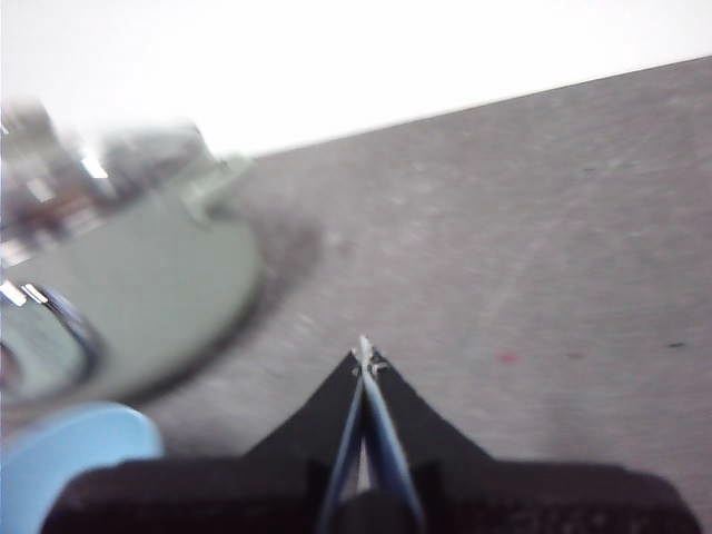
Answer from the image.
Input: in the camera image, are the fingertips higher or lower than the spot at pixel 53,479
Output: higher
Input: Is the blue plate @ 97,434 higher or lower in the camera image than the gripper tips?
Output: lower
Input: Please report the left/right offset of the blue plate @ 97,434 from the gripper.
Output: left: 5.9 in
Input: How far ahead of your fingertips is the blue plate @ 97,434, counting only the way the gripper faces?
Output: 4.5 in
